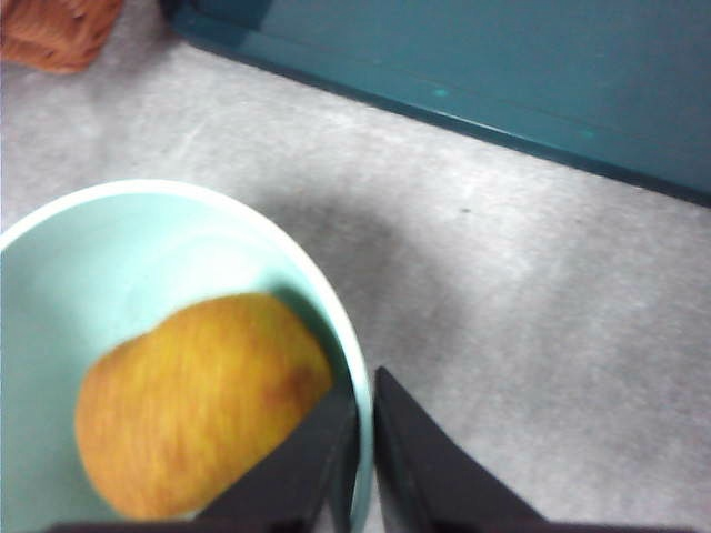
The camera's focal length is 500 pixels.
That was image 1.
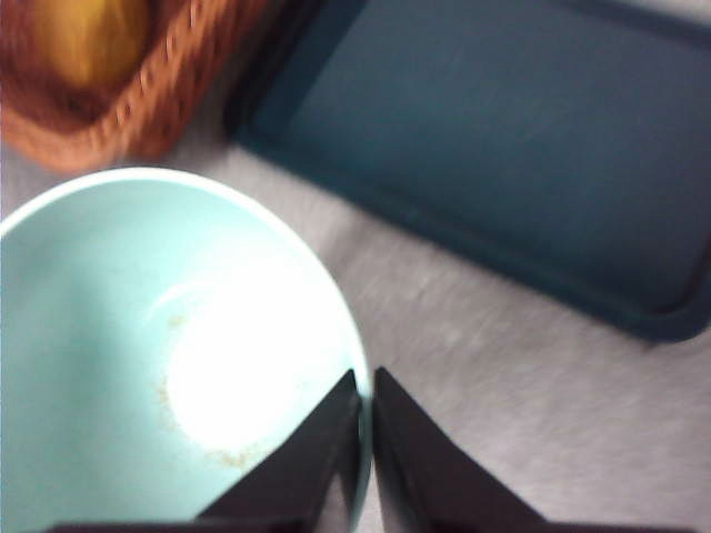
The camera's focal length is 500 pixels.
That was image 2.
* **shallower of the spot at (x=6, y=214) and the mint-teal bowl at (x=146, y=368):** mint-teal bowl at (x=146, y=368)
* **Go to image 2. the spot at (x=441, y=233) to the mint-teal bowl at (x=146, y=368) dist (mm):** 147
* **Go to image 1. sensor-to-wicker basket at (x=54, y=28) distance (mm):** 187
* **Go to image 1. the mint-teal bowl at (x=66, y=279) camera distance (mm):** 138
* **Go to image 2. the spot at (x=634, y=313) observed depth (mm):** 224
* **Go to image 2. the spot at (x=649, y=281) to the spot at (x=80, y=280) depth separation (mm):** 76
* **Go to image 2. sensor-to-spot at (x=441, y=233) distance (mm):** 251
